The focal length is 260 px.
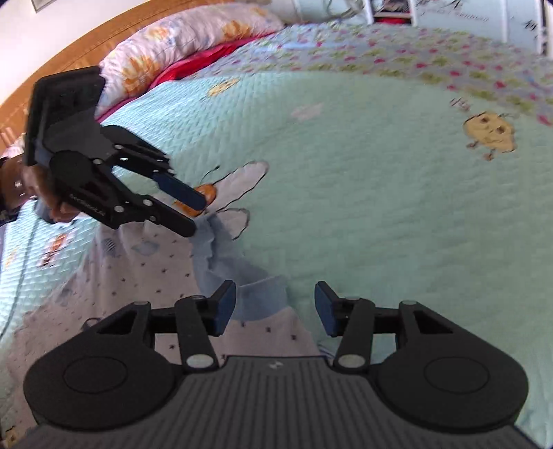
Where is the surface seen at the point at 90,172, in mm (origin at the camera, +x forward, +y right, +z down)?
(162, -149, -43)

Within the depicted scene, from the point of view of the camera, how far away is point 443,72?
319 millimetres

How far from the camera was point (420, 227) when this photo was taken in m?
0.157

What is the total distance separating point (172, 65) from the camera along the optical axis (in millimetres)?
902

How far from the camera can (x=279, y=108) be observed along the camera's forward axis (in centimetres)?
34.3

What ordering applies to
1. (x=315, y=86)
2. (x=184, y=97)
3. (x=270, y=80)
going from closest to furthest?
(x=315, y=86)
(x=270, y=80)
(x=184, y=97)

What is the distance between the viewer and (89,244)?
266 millimetres

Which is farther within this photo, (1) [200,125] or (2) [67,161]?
(1) [200,125]

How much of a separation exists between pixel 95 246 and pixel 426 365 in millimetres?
329

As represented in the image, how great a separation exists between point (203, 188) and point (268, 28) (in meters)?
1.301

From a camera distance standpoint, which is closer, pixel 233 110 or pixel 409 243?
pixel 409 243

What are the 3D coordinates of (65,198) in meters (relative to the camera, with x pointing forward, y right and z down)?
(0.147, -0.163, -0.021)

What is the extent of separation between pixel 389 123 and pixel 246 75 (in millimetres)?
433

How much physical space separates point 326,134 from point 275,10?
2275mm

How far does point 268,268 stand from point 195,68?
3.672ft

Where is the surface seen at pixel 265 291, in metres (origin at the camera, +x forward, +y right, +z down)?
(0.150, -0.007, 0.039)

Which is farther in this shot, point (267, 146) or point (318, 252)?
point (267, 146)

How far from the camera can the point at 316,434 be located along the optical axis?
0.034m

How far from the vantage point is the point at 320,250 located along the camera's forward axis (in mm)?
170

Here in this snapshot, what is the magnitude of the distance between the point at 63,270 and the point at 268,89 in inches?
17.47

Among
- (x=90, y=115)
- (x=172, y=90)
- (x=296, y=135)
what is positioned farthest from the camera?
(x=172, y=90)

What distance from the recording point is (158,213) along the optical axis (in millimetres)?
191

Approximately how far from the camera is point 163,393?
4.1 cm
